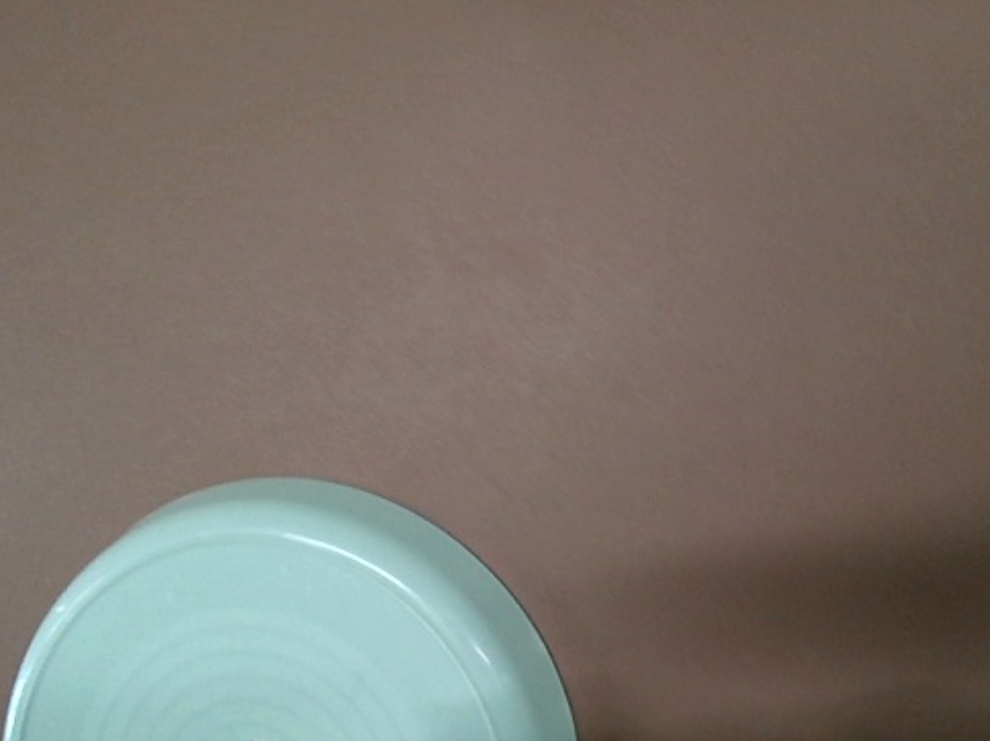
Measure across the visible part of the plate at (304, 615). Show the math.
True span ≈ 17.0 cm
Opposite edges: (9, 712), (569, 712)
Span in pixels = 569 − 9 = 560 px
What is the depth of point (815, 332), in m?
0.210
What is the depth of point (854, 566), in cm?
21.2
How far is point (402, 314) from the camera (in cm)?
22.9
